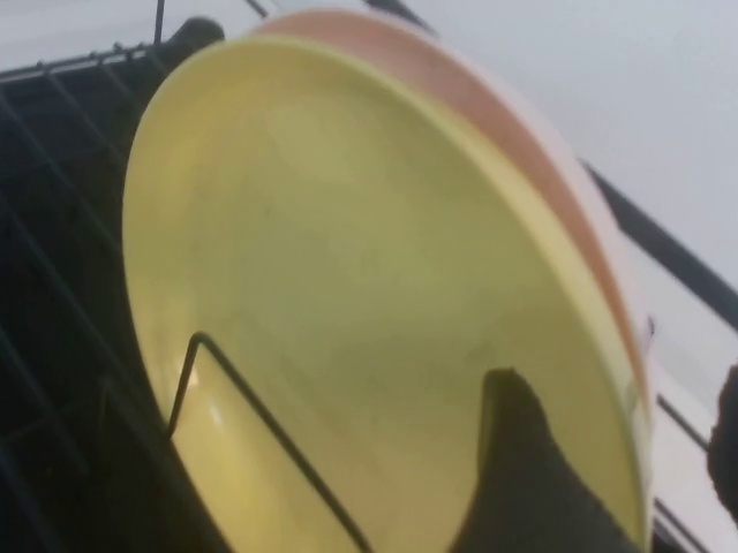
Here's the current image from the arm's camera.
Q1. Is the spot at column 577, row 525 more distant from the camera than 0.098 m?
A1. no

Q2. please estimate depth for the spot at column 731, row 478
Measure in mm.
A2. 113 mm

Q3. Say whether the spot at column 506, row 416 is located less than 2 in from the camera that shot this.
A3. no

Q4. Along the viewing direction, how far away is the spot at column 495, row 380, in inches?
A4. 4.3 in

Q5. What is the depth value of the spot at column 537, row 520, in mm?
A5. 70 mm

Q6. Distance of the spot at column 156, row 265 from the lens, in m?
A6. 0.235 m

